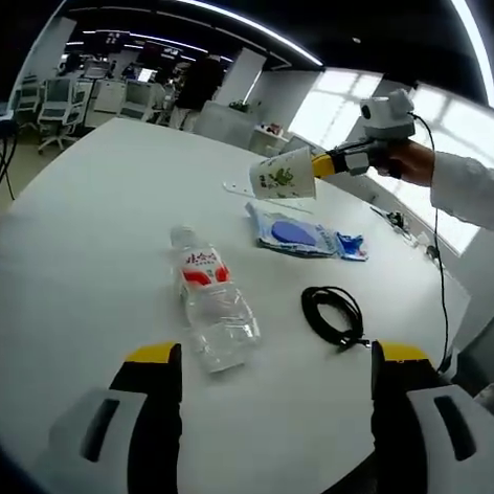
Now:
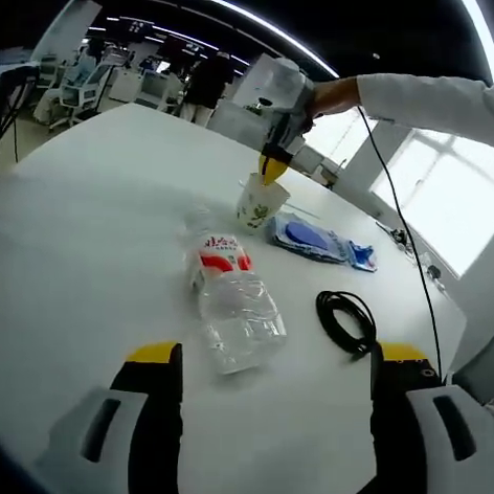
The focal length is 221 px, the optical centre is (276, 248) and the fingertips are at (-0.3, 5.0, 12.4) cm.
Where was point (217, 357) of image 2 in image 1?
[204, 358]
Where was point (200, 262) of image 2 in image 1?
[183, 277]
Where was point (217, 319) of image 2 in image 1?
[202, 325]
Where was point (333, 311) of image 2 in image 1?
[318, 307]
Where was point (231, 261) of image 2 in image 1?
[209, 274]
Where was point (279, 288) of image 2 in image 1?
[263, 289]
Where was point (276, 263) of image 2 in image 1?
[261, 265]
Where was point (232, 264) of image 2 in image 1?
[210, 277]
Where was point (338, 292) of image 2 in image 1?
[324, 287]
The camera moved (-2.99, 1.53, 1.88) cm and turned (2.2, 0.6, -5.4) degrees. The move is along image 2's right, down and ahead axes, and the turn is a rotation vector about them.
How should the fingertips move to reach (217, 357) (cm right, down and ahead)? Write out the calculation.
In image 1: (204, 358)
Lens distortion: too large to triangulate
Depth by eye ≈ 15.1 cm
Right of the camera ≈ -4.6 cm
Down from the camera ≈ 8.4 cm
From the fingertips = (right, down, depth) - fingertips = (-4.6, 8.4, 15.1) - (-0.3, 5.0, 12.4) = (-4.3, 3.4, 2.7) cm
Would closing now pinch that exact spot? no
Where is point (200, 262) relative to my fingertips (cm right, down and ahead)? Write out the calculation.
In image 1: (183, 277)
Lens distortion: too large to triangulate
Depth by eye ≈ 17.5 cm
Right of the camera ≈ -6.3 cm
Down from the camera ≈ 1.1 cm
From the fingertips = (right, down, depth) - fingertips = (-6.3, 1.1, 17.5) - (-0.3, 5.0, 12.4) = (-6.0, -3.9, 5.1) cm
Would closing now pinch that exact spot? no
